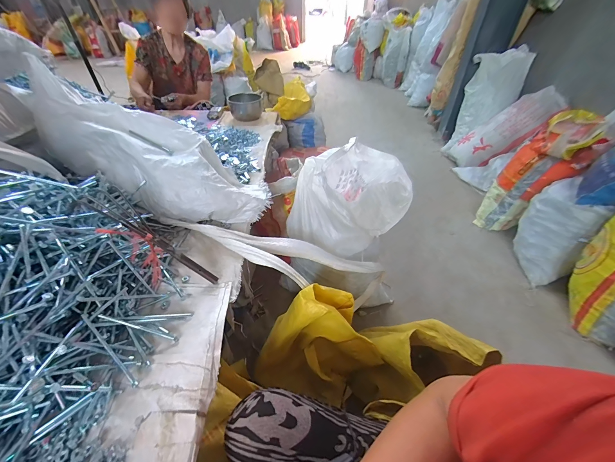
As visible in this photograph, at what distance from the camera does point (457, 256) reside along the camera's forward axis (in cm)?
129.3

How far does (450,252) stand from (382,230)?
66.1 cm

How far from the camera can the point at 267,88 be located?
1.60 metres

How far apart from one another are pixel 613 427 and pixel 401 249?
1074 mm

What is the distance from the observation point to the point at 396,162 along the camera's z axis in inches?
33.39

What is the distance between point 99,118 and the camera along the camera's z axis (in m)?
0.68

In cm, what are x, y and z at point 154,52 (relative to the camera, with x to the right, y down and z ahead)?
(-74.0, -86.1, 129.9)

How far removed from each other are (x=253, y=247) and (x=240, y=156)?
434mm

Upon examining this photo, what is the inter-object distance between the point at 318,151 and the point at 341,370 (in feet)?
3.56

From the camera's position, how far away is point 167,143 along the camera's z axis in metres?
0.69

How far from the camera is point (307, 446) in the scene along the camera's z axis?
382 millimetres

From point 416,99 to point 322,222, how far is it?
209.3 cm

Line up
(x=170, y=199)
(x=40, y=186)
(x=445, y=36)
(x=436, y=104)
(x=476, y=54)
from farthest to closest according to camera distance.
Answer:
(x=436, y=104) > (x=445, y=36) > (x=476, y=54) > (x=170, y=199) > (x=40, y=186)

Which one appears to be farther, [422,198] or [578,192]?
[422,198]

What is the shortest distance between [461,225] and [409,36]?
187.0 centimetres

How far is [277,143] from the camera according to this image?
5.014 ft

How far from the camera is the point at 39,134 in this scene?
68.4cm

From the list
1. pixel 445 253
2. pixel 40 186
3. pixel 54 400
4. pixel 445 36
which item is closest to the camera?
pixel 54 400

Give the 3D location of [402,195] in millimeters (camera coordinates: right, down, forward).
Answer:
(303, -114, 855)

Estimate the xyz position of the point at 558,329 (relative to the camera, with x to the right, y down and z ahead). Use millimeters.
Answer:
(908, 356, 973)

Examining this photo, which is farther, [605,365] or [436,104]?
[436,104]

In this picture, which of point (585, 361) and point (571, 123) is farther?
point (571, 123)

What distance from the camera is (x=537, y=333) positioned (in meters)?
0.98
